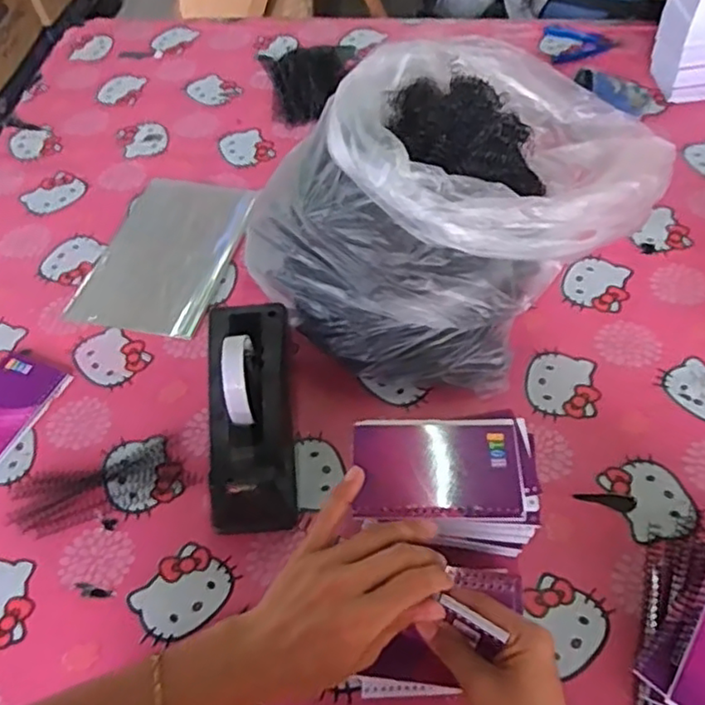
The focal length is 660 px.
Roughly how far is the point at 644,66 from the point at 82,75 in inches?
35.76

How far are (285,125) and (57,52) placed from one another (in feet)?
1.62

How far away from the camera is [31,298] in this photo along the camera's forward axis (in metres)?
0.80

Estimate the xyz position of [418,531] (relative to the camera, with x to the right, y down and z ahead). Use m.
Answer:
(0.044, 0.122, 0.437)

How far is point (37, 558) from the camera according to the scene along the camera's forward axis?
1.981ft

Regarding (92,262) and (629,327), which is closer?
(629,327)

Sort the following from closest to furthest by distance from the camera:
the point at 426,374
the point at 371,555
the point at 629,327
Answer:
the point at 371,555 < the point at 426,374 < the point at 629,327

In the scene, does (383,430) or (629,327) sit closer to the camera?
(383,430)

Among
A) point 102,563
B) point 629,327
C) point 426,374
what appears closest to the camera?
point 102,563

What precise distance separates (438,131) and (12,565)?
1.875 feet

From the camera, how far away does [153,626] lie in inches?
22.09

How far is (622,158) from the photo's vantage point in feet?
2.30

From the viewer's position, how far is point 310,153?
26.94 inches

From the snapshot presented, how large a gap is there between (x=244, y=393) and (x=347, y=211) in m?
0.19

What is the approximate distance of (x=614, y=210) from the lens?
0.65 meters

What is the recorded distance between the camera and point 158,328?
2.569 feet

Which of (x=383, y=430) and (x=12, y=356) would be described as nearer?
(x=383, y=430)

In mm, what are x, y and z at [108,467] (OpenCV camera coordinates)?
(-245, 117, 650)

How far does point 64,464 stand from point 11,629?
16.1 cm

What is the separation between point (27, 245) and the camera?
868 mm

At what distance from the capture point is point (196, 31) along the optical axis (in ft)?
3.91

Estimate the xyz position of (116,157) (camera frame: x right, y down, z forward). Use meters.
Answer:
(-0.349, -0.284, 0.979)

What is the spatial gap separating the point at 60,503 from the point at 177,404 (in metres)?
0.15
